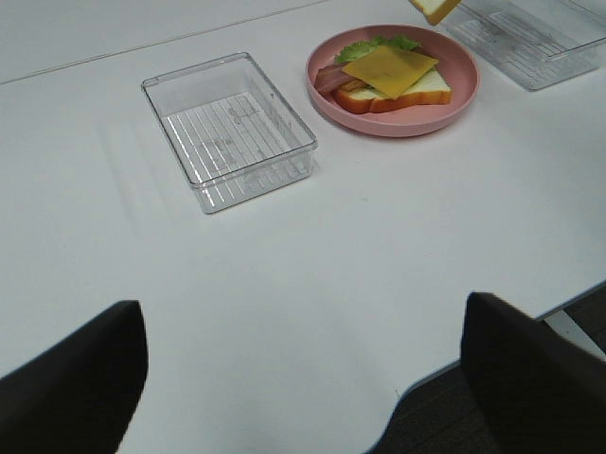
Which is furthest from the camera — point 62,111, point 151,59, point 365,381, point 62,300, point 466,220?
point 151,59

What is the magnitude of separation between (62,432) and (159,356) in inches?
12.16

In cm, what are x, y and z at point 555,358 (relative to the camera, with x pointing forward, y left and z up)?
(8.5, -4.6, -2.7)

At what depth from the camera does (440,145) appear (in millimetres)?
528

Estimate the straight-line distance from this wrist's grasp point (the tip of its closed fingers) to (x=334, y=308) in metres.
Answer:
0.28

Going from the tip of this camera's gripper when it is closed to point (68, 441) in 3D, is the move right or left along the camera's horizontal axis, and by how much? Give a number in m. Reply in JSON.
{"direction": "left", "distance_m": 0.041}

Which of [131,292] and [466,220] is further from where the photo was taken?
[466,220]

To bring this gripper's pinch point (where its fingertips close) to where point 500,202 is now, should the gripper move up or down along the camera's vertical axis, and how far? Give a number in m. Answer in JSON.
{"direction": "up", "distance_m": 0.035}

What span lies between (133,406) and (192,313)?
0.954 feet

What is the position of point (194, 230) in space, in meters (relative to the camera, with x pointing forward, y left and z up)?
(0.454, 0.104, -0.023)

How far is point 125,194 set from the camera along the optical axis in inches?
19.17

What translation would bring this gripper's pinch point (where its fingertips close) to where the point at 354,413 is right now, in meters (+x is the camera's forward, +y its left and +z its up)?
(0.220, -0.039, -0.118)

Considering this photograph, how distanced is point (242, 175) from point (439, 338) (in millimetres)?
227

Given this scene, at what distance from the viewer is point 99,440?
0.10 metres

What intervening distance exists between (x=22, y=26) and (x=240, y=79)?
389mm

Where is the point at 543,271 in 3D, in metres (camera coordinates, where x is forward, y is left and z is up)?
(0.417, -0.214, -0.058)

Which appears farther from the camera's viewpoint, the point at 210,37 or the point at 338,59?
the point at 210,37

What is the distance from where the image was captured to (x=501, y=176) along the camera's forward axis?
0.49m

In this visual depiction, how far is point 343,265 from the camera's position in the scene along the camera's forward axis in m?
0.42

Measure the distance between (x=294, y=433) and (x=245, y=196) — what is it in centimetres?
22.7

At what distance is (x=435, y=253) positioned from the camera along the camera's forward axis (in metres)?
0.43

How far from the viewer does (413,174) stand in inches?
19.62

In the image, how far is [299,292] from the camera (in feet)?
1.33

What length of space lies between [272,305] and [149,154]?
0.788 ft

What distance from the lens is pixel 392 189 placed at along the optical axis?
1.591ft

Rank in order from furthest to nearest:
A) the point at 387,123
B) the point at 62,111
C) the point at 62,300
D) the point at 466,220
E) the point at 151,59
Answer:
the point at 151,59
the point at 62,111
the point at 387,123
the point at 466,220
the point at 62,300

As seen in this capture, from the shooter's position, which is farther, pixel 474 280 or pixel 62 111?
pixel 62 111
